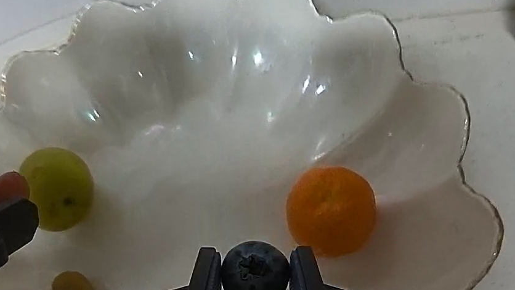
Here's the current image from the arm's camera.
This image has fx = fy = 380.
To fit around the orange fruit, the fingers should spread 4.4 centimeters.
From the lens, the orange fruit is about 16.9 centimeters away.
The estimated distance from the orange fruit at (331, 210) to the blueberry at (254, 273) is 6.8 centimeters.
